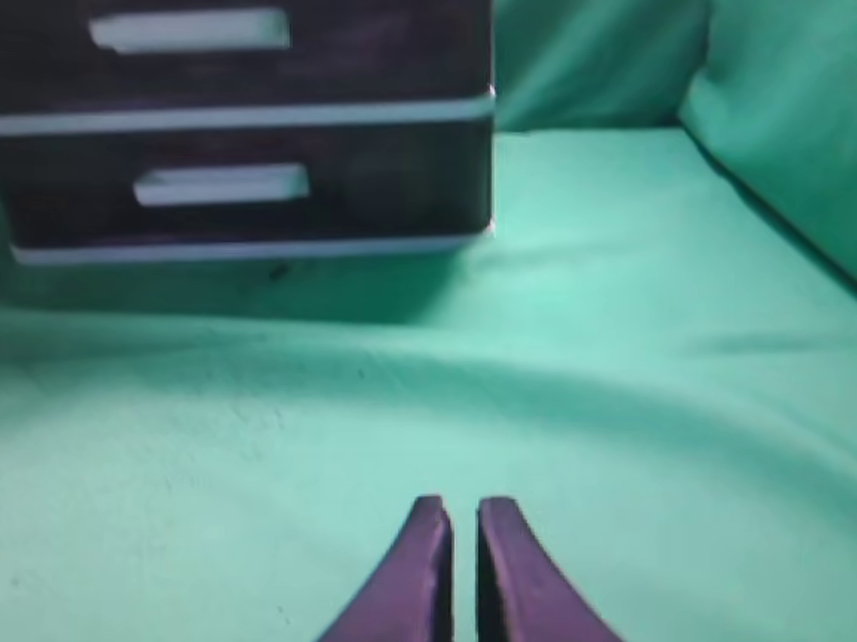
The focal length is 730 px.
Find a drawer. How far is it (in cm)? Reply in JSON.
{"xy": [239, 186], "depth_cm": 38.7}
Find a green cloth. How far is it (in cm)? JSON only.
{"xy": [704, 424], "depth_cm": 29.5}
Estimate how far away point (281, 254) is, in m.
0.423
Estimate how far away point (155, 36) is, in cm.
33.2
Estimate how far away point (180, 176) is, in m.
0.394
